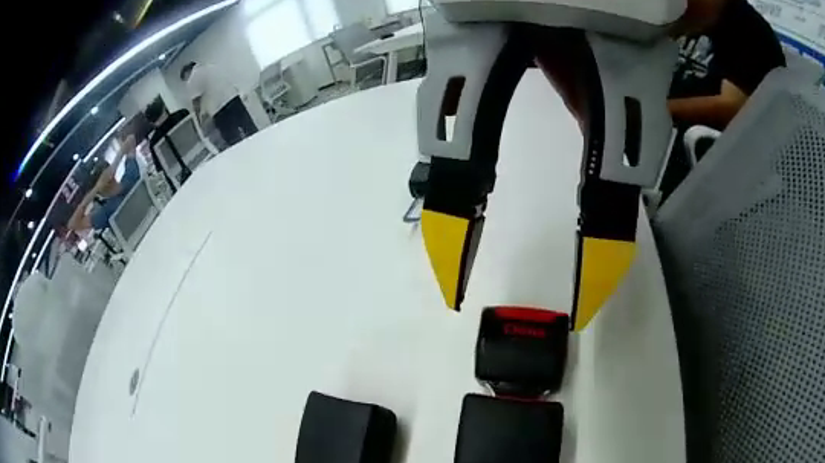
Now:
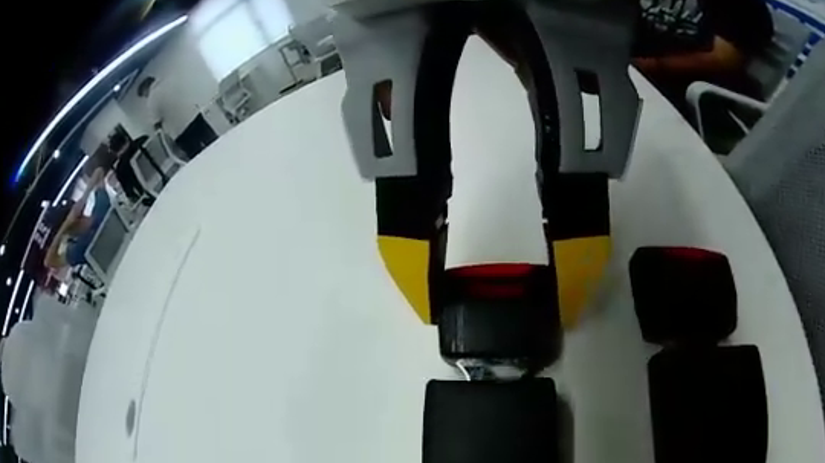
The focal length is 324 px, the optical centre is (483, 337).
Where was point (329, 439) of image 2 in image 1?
[261, 419]
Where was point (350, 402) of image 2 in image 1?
[278, 397]
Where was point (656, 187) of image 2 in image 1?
[555, 247]
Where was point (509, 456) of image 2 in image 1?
[336, 448]
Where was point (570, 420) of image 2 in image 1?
[406, 439]
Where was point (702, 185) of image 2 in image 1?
hidden
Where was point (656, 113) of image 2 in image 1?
hidden
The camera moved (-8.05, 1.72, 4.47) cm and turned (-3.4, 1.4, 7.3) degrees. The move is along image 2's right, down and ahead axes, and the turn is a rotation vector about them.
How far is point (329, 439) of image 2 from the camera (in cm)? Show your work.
Match in image 1: (261, 419)
Lens distortion: too large to triangulate
Depth by eye ≈ 14.8 cm
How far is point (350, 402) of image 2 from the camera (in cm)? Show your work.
Match in image 1: (278, 397)
Lens distortion: too large to triangulate
Depth by eye ≈ 15.4 cm
